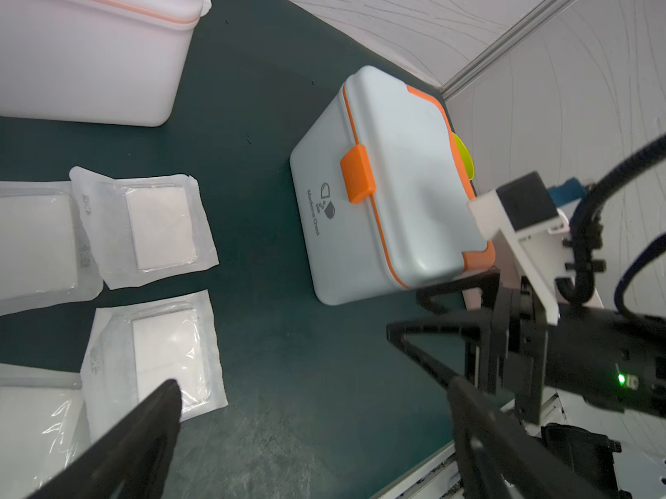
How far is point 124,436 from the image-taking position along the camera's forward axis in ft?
0.222

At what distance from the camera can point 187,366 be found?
0.238 meters

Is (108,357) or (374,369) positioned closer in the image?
(108,357)

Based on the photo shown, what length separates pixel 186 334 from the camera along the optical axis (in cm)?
24.5

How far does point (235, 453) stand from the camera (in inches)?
9.69

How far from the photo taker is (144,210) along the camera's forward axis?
0.252 meters

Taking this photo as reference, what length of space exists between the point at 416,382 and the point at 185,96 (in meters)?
0.462

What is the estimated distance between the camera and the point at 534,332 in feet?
0.610

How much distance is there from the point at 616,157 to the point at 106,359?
2.794 ft

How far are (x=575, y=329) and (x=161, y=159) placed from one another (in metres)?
0.370

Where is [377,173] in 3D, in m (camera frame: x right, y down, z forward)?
(0.040, -0.066, 0.263)

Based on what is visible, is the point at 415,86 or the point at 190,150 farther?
the point at 415,86

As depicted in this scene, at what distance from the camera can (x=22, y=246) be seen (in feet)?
0.629

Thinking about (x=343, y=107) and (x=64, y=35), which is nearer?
(x=64, y=35)

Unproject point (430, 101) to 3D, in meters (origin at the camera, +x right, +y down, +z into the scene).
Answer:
(0.117, -0.168, 0.344)

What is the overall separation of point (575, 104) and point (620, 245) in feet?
0.939

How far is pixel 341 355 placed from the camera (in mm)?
344
